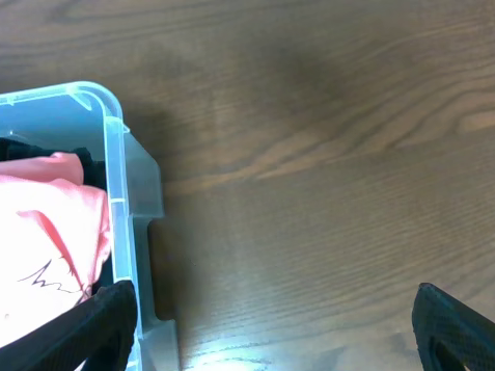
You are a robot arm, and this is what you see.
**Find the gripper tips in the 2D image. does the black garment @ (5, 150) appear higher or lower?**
higher

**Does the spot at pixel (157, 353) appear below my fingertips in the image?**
yes

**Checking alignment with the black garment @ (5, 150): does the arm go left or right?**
left

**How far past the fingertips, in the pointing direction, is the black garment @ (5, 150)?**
about 17.1 centimetres

